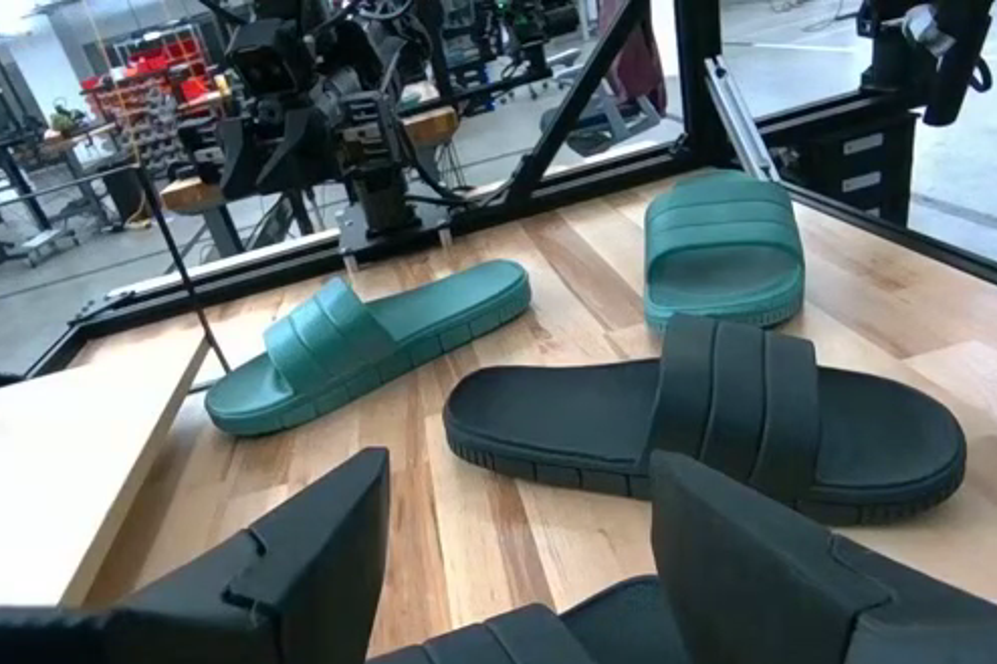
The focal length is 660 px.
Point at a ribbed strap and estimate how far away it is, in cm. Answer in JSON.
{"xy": [329, 340], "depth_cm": 45.1}
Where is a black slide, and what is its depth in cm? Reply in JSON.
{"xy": [832, 436], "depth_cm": 29.4}
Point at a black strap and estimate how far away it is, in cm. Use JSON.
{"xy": [737, 410], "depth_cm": 28.6}
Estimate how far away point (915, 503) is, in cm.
26.3
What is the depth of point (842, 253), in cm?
48.0
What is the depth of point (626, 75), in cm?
281.8
